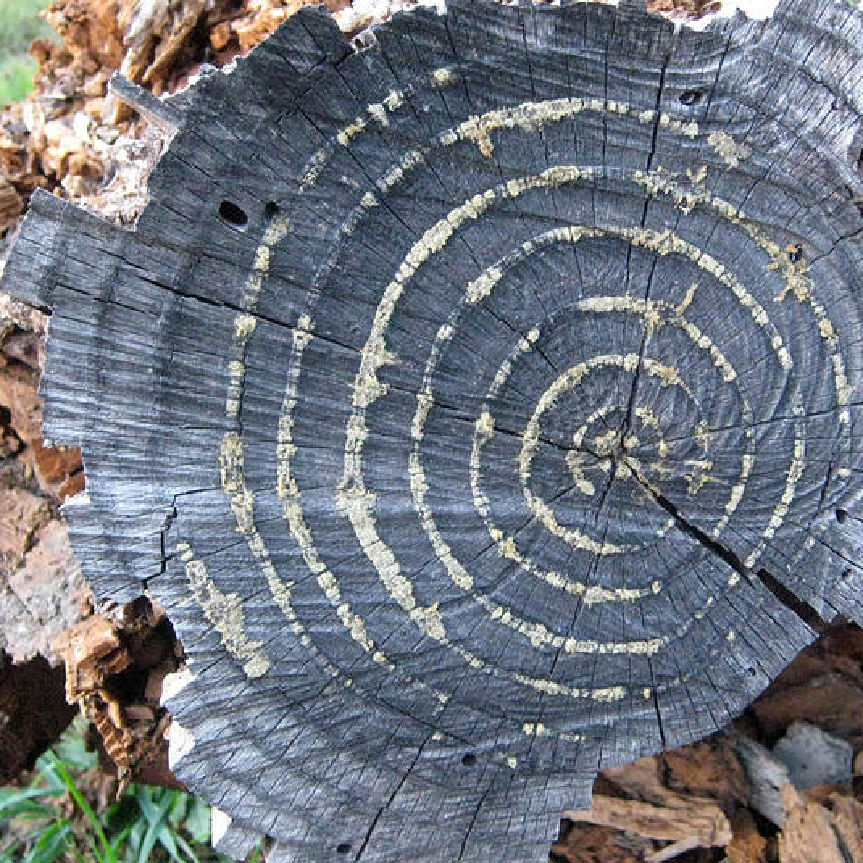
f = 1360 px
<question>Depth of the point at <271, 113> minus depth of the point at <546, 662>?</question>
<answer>About -59 millimetres.</answer>
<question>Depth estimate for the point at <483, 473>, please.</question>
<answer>About 419 millimetres.</answer>
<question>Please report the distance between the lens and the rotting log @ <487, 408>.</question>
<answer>About 413 millimetres.</answer>
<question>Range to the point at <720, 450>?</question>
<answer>About 435 millimetres.</answer>
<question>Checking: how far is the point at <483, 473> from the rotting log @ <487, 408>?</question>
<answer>About 21 millimetres.</answer>
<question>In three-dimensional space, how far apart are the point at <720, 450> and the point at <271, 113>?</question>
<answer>About 173 millimetres.</answer>
